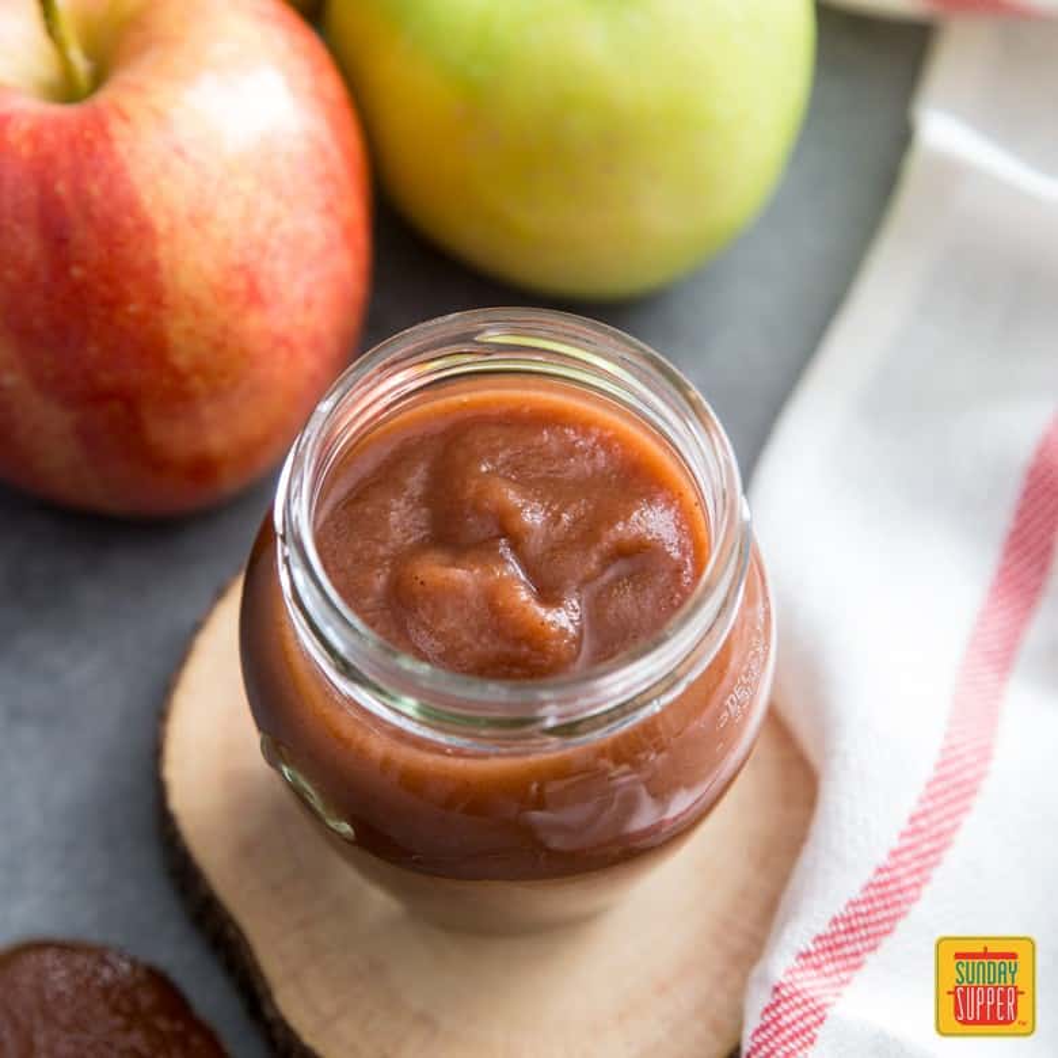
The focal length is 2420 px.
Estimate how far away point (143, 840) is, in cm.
40.7
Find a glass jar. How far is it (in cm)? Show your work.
Location: (506, 743)
Edge pixels: (495, 928), (517, 309)
Apparent size = √((517 − 495)² + (928 − 309)²) = 619 px
True size ≈ 8.4 cm
Distance = focal length × true size ÷ apparent size = 2420 × 8.4 ÷ 619 = 32.8 cm
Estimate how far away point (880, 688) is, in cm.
38.6
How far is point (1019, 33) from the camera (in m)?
0.46
